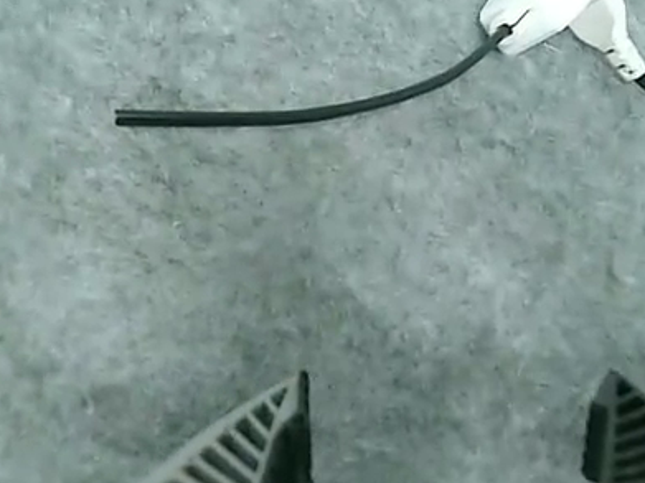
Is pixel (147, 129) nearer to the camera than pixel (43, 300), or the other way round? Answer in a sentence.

Of pixel (43, 300) and pixel (147, 129), the shallower in depth is pixel (43, 300).

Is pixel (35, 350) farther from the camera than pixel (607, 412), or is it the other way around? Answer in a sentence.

When pixel (35, 350) and pixel (607, 412) are compared by camera distance, the farther is pixel (35, 350).

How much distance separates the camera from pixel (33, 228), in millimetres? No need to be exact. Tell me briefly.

The z-distance from the camera to pixel (33, 228) is 171 mm.

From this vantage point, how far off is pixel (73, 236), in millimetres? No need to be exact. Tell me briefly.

The range from the camera to pixel (73, 236) is 174 mm.

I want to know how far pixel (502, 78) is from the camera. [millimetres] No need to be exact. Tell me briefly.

The camera depth at pixel (502, 78) is 251 mm.

